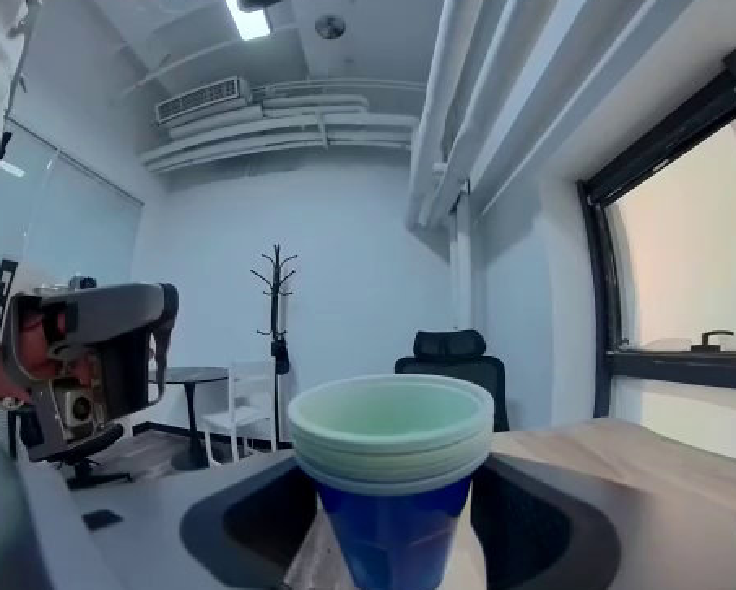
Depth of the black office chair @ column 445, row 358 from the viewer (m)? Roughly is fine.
I'd estimate 1.08 meters.

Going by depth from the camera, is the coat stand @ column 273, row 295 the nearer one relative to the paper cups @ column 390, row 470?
no

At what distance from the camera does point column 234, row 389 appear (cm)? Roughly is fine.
Roughly 137 centimeters.

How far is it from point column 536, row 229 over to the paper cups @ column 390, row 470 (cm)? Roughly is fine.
The distance is about 129 centimeters.

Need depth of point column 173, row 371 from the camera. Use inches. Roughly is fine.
Maybe 64 inches.

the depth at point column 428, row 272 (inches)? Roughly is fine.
About 80 inches.

